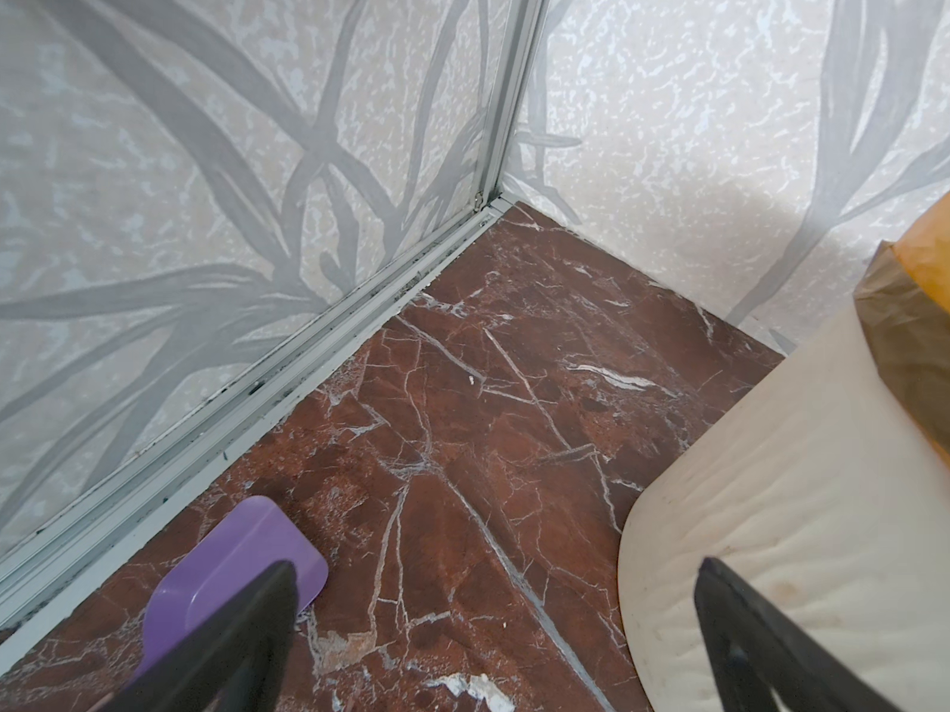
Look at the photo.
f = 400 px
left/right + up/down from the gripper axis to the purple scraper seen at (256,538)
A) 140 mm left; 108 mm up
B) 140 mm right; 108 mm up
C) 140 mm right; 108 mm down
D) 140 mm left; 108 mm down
D)
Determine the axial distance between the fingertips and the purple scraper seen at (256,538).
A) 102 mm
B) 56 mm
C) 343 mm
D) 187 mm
A)
